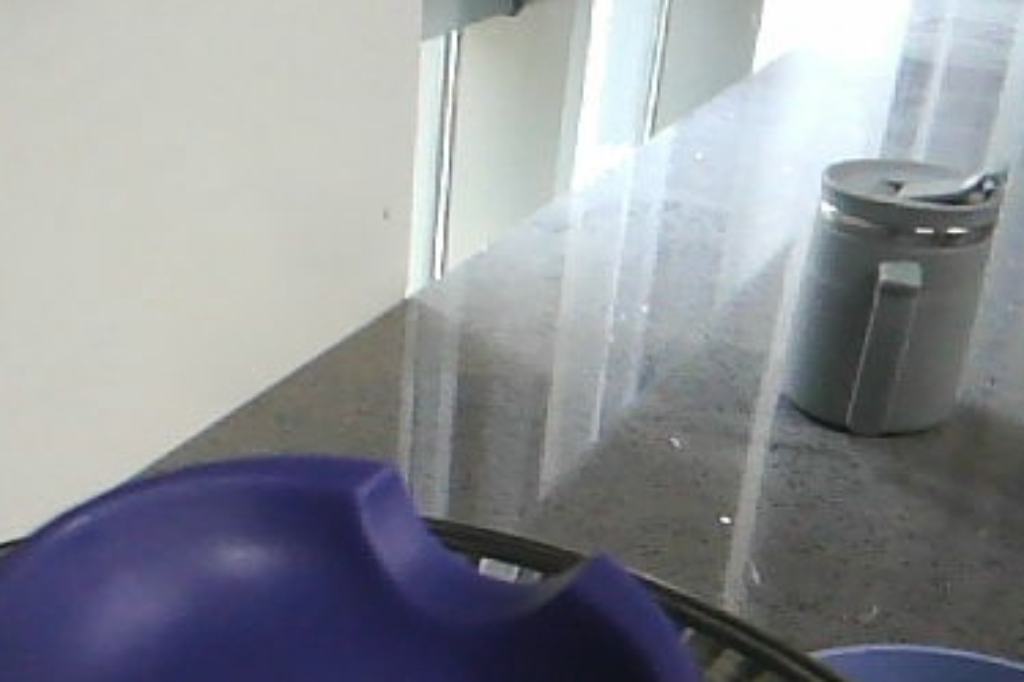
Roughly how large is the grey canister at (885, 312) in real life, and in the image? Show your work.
True size ≈ 14.0 cm
Edges: (860, 434), (917, 163)
Size in pixels = √((917 − 860)² + (434 − 163)²) = 277 px
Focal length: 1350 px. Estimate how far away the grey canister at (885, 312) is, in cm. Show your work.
Depth = focal length × true size / size in pixels = 1350 × 14.0 / 277 = 68.2 cm
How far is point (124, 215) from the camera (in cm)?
56.8
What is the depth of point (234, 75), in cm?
60.7
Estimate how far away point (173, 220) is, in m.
0.598
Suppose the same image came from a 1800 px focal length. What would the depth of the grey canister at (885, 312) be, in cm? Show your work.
Depth = focal length × true size / size in pixels = 1800 × 14.0 / 277 = 91.0 cm
